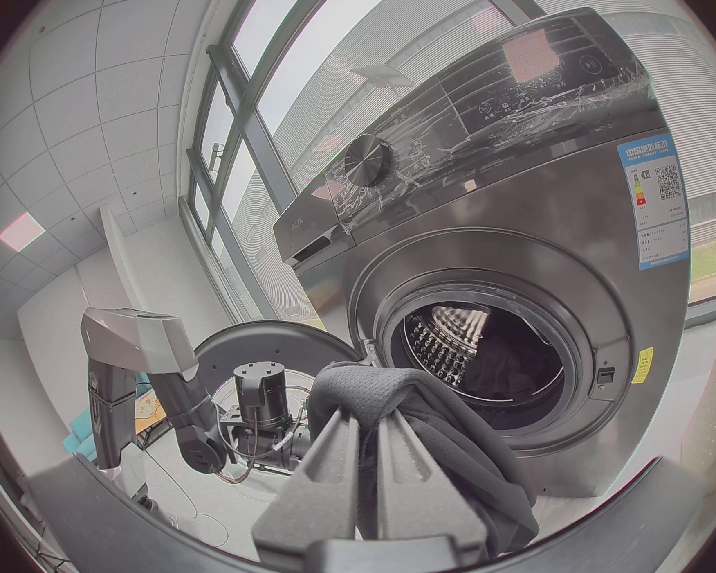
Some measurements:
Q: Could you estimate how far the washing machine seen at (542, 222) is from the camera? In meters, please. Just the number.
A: 0.148
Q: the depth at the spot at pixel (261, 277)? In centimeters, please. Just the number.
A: 230.9
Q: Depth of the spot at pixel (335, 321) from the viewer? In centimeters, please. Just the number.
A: 44.6
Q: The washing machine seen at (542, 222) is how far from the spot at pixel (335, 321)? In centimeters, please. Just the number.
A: 39.1
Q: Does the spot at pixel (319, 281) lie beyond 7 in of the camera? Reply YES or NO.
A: YES
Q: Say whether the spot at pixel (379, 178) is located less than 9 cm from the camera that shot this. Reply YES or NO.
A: NO
